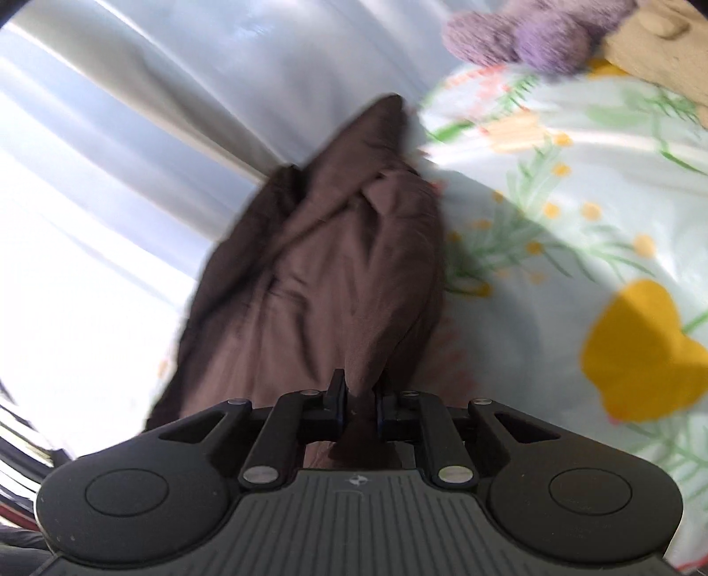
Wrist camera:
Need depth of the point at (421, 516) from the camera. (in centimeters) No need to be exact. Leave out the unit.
5
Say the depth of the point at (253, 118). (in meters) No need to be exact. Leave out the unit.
0.58
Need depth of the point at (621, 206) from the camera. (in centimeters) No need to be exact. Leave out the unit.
15
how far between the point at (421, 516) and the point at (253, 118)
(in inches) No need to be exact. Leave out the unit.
28
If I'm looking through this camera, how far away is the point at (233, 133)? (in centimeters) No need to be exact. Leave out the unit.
60
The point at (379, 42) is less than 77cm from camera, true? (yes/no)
Yes
